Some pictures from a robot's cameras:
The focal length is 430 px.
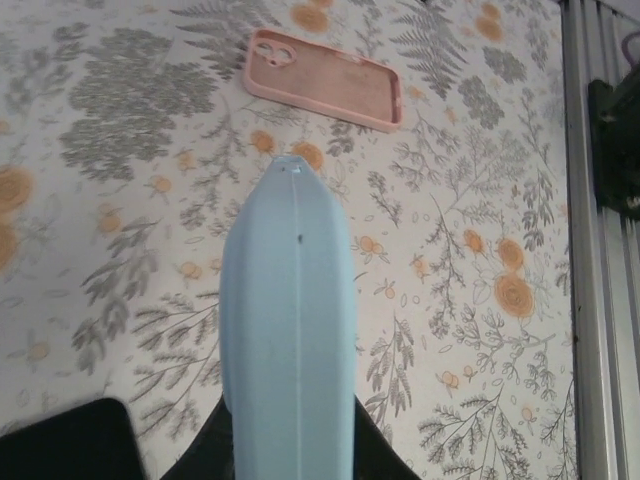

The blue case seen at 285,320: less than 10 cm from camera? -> Yes.
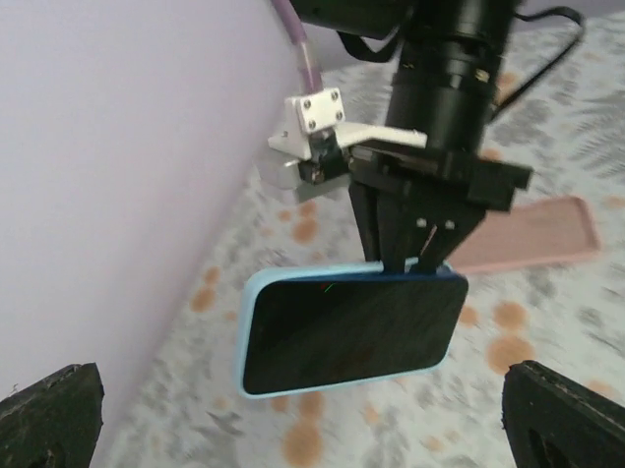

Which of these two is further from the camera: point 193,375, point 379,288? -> point 193,375
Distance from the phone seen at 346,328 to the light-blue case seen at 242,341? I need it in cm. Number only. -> 6.1
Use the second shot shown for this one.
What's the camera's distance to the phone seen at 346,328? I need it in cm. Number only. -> 24.2
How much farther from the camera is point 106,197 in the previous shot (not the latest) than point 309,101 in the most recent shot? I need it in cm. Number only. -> 9.3
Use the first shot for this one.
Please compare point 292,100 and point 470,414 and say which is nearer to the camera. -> point 470,414
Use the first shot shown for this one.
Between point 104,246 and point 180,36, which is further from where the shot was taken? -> point 180,36
